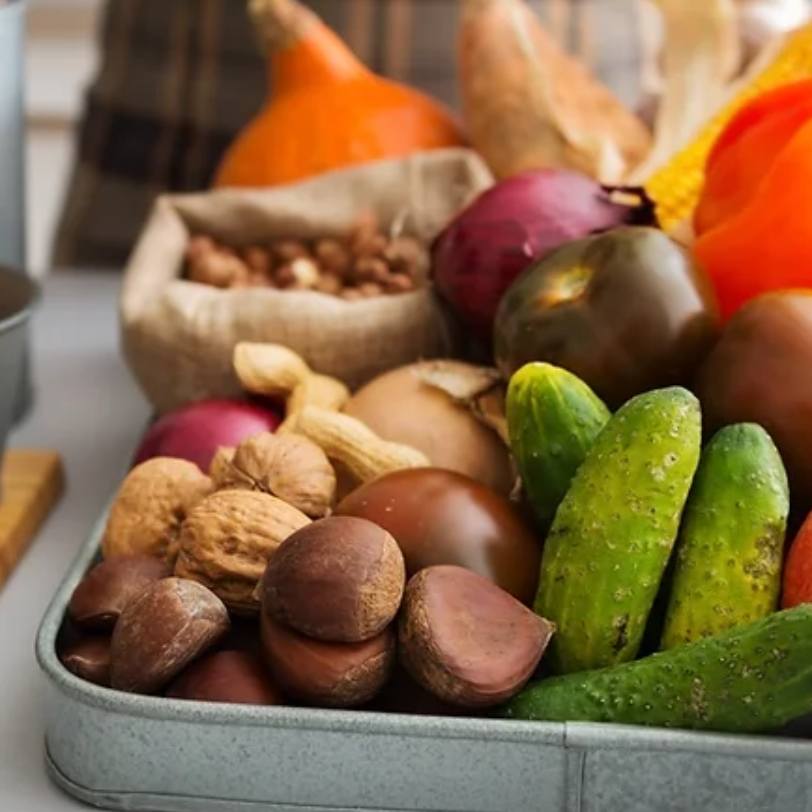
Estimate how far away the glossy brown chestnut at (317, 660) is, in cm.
50.0
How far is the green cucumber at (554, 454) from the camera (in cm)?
54.7
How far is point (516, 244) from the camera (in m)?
0.68
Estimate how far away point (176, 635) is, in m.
0.51
